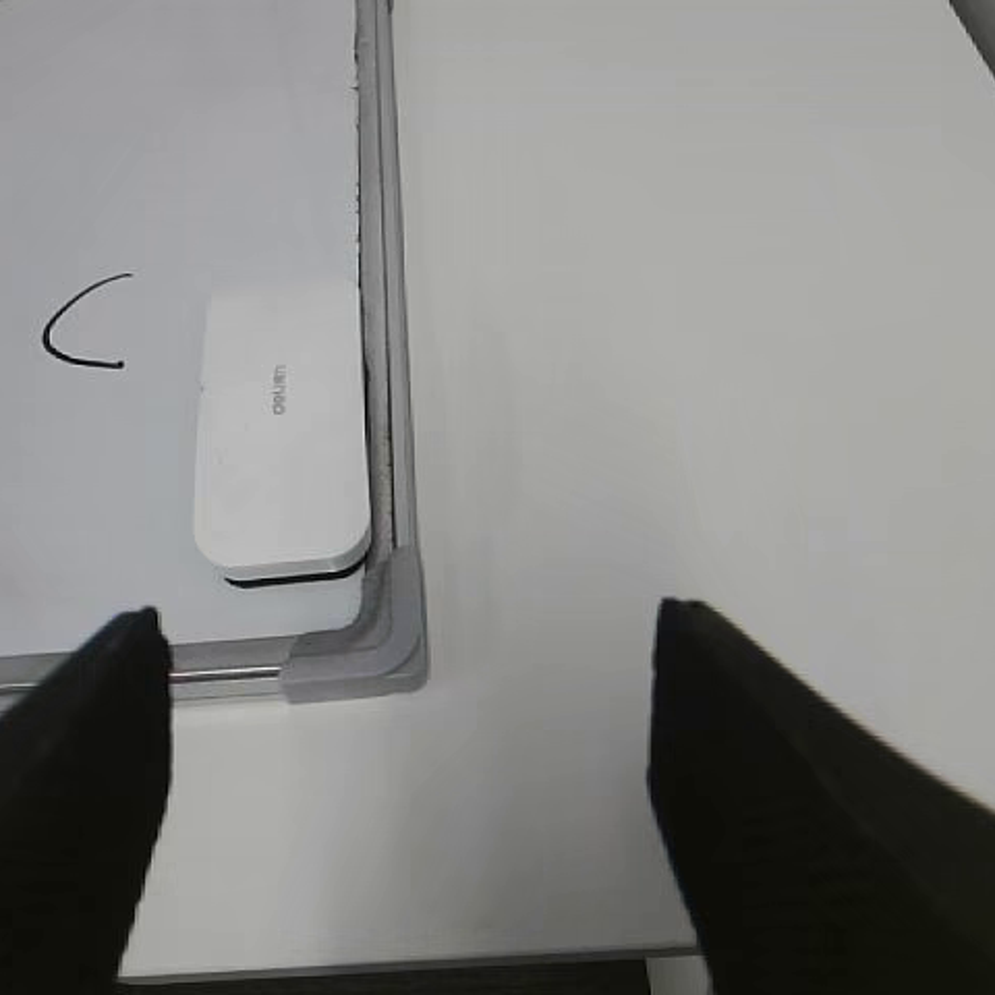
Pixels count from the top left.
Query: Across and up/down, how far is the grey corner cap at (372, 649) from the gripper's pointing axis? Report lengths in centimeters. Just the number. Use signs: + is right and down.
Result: [-0.8, 12.5]
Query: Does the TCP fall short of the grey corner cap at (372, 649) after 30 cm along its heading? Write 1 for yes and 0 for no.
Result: 0
